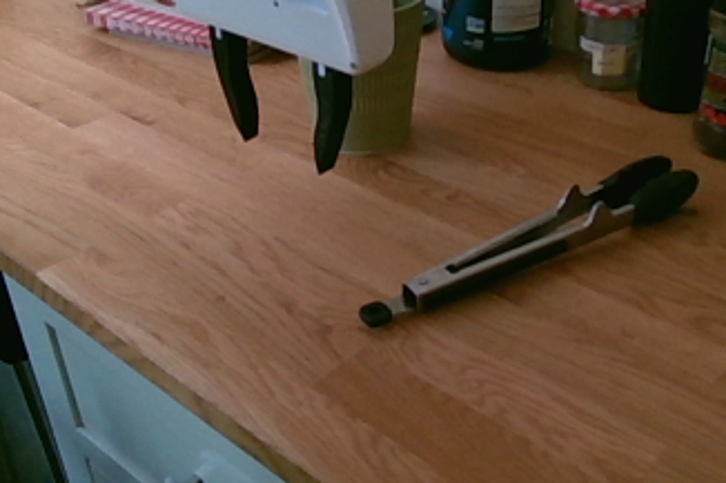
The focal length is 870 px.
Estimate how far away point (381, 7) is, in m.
0.58
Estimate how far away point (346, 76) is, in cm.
63.2
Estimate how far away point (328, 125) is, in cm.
64.4
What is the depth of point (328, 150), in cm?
66.0
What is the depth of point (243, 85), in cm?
69.1
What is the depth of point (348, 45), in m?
0.58
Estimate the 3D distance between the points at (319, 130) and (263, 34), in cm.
7.9
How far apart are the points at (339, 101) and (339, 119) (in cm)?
1.6
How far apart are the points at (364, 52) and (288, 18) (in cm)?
6.8
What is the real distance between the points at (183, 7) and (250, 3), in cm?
8.1
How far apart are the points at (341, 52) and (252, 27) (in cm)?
8.8
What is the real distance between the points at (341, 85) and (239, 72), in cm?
10.1
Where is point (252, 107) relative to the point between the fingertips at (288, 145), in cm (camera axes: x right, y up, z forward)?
-3.1, 3.1, 1.1
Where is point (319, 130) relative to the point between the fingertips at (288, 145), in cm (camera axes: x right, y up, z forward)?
3.2, 0.8, -5.0
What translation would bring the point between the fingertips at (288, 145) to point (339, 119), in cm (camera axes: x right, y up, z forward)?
4.6, 1.7, -4.5
